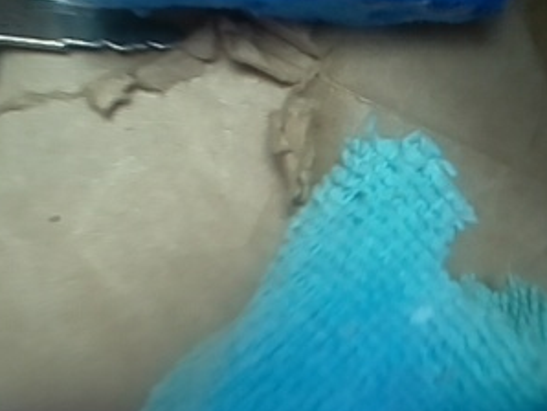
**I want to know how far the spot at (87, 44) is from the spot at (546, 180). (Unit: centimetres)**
8.3 centimetres

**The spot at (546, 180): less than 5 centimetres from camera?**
No

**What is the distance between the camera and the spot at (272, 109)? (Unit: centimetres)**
10.5 centimetres

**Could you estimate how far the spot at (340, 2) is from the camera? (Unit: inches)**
3.6 inches

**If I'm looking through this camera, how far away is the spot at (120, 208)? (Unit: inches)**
4.0 inches

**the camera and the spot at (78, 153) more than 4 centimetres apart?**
Yes

